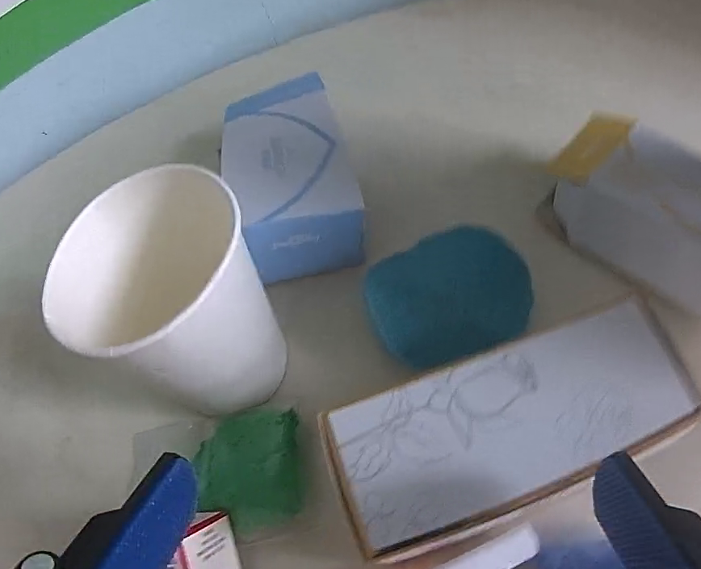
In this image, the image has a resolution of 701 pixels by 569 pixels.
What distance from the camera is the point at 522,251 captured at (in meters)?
0.205

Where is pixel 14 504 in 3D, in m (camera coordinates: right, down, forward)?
(-0.166, 0.100, 0.183)

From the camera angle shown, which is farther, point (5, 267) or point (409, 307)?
point (5, 267)

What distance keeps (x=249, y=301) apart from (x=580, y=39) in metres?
0.295

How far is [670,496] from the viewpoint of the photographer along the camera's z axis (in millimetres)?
137

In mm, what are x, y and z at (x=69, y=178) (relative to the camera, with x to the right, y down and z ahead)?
(-198, -78, 305)

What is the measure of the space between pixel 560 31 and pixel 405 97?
13.6 centimetres

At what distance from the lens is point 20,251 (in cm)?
27.6

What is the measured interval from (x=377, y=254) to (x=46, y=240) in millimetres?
215

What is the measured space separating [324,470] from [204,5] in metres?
0.321

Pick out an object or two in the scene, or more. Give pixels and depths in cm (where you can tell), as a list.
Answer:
- sketch (507, 415)
- teal sponge (451, 294): 18.2 cm
- white paper cup (168, 294)

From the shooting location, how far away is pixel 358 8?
1.157 feet

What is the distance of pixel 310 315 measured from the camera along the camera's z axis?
0.206m

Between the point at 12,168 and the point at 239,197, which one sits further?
the point at 12,168

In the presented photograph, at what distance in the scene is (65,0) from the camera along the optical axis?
264 millimetres

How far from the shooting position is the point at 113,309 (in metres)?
0.154

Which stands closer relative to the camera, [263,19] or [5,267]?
[5,267]

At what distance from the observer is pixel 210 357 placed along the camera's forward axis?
0.145 meters
